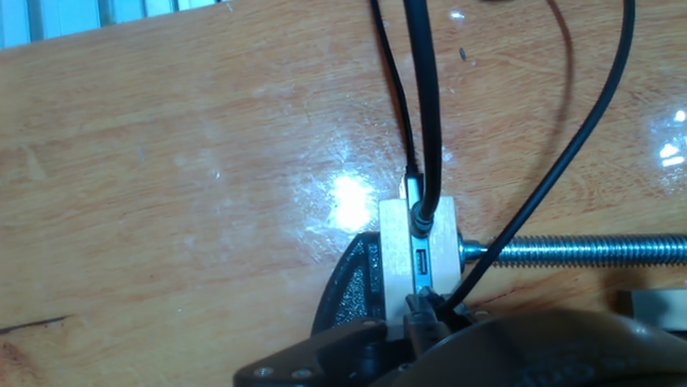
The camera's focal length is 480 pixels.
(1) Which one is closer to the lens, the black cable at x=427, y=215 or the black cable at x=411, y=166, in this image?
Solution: The black cable at x=427, y=215.
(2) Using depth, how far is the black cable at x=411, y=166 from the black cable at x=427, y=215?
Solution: 0.065 m.
